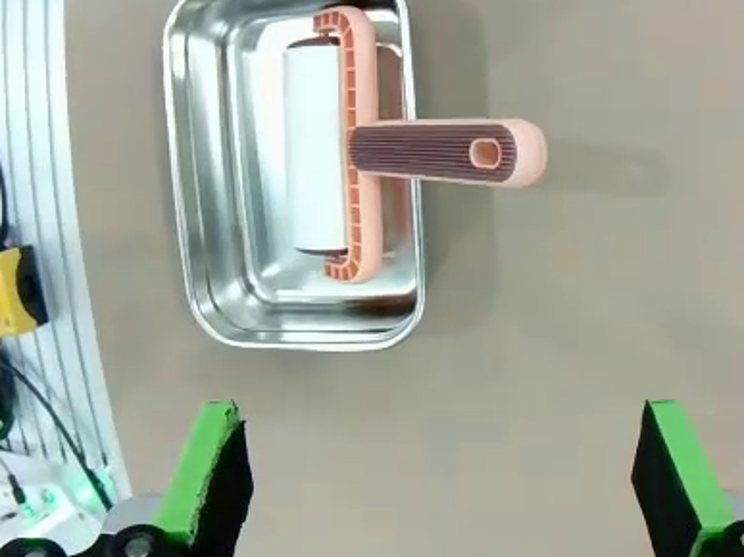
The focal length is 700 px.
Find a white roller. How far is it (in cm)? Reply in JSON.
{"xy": [312, 66], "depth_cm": 32.2}
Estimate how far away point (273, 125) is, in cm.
37.9
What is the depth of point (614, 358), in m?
0.373
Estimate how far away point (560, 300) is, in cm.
37.2
